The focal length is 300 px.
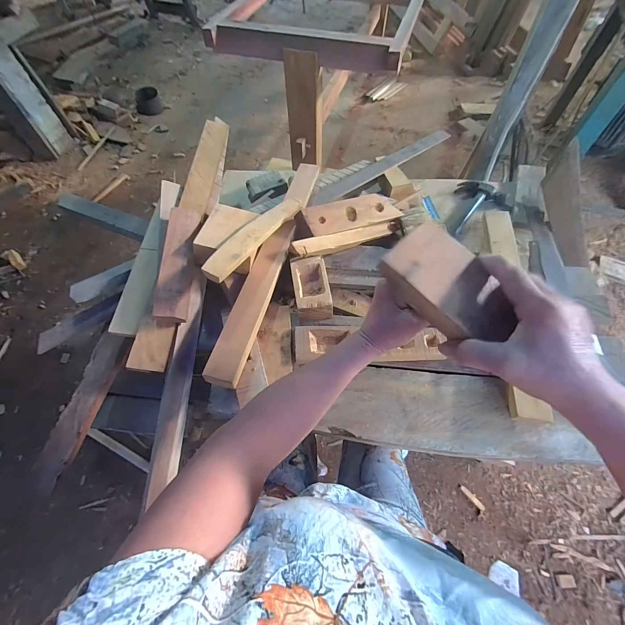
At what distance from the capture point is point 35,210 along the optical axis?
1.869 m

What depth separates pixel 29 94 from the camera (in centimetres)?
192.5

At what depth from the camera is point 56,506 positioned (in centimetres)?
102.0

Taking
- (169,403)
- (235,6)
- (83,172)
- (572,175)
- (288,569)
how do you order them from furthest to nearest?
(83,172) → (235,6) → (572,175) → (169,403) → (288,569)

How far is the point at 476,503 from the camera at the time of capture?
99.1cm

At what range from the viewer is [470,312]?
0.876 ft

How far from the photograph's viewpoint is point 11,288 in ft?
5.114

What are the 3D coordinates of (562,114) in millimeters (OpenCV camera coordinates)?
(1697, -1342, 2033)

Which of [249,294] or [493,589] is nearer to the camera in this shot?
[493,589]

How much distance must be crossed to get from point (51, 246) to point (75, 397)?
1708mm

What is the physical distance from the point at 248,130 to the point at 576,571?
2.854 m

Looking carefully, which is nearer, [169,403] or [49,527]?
[169,403]

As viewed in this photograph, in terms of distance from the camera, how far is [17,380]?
128.1 centimetres

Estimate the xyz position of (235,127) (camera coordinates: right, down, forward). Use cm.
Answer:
(-58.2, -141.0, 227.5)

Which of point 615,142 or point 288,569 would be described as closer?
point 288,569

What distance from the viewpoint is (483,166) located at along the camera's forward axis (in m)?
1.227

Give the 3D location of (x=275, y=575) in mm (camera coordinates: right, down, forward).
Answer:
(-22, 157, 178)

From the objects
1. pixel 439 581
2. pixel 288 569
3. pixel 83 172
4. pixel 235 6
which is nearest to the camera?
pixel 288 569

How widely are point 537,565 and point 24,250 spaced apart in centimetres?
267.4

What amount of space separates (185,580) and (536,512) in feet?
4.127

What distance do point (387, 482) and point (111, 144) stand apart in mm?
2793

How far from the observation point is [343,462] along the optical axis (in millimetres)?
570

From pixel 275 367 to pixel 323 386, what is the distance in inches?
6.77
